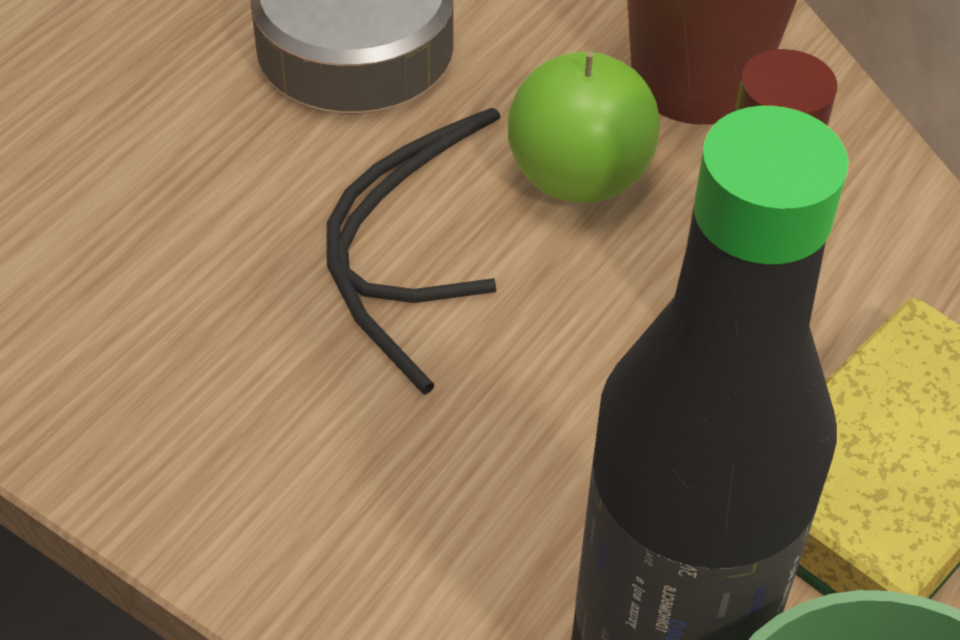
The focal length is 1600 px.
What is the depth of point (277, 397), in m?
0.58
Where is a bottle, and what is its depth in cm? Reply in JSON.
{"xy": [720, 403], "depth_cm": 37.0}
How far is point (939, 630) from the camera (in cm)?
41.7
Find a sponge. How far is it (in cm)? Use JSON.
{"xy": [892, 463], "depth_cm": 52.9}
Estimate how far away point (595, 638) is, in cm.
46.2
